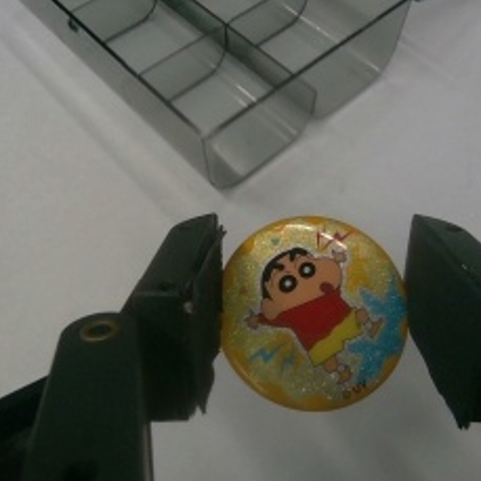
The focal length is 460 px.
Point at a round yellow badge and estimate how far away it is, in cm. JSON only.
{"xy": [314, 288], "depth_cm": 8.9}
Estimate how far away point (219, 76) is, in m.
0.239
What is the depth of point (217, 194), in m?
0.208
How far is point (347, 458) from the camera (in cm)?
15.8
